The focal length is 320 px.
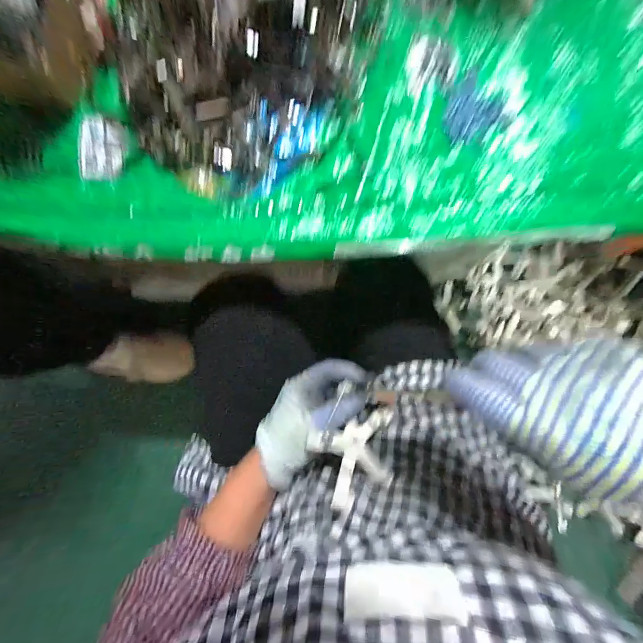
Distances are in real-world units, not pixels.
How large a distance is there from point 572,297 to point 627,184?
1.211 feet

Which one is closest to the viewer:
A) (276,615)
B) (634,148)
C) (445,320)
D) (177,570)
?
(276,615)

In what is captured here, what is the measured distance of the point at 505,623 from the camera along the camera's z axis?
165 mm

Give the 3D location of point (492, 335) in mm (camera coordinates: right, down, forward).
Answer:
(343, 28, 650)

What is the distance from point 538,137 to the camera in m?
0.315

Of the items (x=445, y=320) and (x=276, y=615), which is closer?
(x=276, y=615)

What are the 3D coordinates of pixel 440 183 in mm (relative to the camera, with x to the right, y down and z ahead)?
(113, -131, 307)

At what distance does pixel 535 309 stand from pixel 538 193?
16.46 inches

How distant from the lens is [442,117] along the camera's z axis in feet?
1.041

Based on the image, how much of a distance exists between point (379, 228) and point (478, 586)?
0.868ft

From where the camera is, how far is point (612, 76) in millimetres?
321

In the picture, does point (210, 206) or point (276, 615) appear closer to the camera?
point (276, 615)

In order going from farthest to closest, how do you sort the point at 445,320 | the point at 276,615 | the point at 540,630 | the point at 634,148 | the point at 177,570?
1. the point at 445,320
2. the point at 634,148
3. the point at 177,570
4. the point at 276,615
5. the point at 540,630

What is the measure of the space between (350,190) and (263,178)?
0.083m

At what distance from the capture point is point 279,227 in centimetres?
29.8

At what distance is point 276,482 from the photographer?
29.2cm

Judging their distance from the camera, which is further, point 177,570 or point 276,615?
point 177,570

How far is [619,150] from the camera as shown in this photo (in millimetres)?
307

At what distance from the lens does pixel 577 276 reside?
62.2cm

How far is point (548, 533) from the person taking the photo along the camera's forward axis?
0.354 meters

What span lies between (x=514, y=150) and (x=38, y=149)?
45.5 cm

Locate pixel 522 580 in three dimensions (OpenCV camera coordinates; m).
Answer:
(0.113, 0.146, 0.183)

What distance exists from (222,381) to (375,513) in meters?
0.225
